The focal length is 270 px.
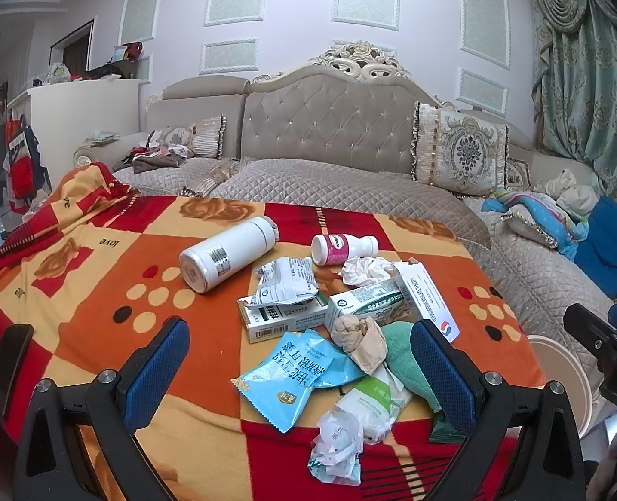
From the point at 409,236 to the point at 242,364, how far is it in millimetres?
440

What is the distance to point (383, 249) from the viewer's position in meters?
0.492

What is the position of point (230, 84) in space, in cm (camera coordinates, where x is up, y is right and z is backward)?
(116.6, -53.7, -153.6)

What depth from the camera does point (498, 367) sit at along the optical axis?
25.4 centimetres

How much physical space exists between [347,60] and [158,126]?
1457 mm

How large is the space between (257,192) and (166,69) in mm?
1578

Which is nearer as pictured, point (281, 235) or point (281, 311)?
point (281, 311)

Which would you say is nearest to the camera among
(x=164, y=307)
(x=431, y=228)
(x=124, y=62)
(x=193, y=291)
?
(x=164, y=307)

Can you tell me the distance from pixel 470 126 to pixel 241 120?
1475 mm

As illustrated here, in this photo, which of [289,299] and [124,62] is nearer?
[289,299]

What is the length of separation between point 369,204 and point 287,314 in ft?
3.019

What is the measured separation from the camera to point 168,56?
1500 millimetres

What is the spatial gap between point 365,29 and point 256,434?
2.116m

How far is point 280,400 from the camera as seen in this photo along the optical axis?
0.204 metres

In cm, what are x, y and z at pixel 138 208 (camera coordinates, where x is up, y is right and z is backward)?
(10.8, -43.2, -56.9)

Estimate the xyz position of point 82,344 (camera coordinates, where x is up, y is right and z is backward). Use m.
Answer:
(-0.118, -0.279, -0.223)

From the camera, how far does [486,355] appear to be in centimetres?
27.2

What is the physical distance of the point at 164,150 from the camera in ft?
4.419

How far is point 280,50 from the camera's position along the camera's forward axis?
147.4 centimetres

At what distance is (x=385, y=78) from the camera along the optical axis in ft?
4.723

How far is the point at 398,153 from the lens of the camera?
1498 millimetres

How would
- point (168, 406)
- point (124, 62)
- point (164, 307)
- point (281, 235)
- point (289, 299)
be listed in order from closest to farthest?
1. point (168, 406)
2. point (289, 299)
3. point (164, 307)
4. point (281, 235)
5. point (124, 62)

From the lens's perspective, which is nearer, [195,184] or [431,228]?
[431,228]
